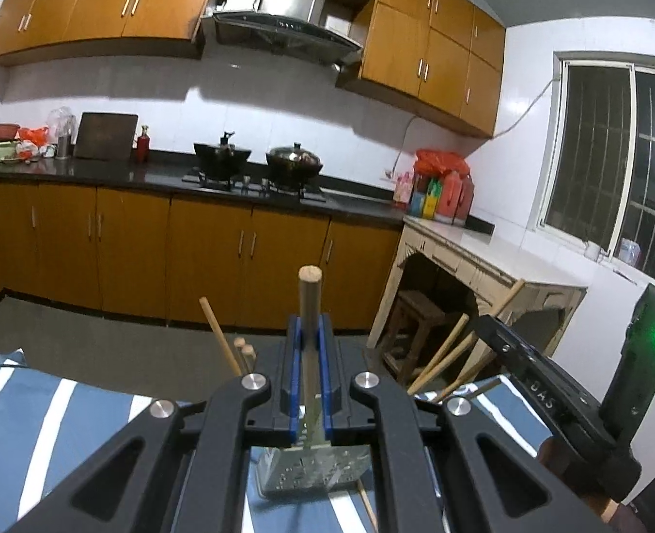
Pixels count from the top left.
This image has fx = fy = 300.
Of the point at (298,22) and the point at (384,273), the lower depth value goes to the point at (298,22).
From where the picture was taken, the point at (404,299) is about 143 cm away.
The depth of the point at (363,237) is 151 cm.
The z-distance from the camera to the point at (329,135) is 178 cm.
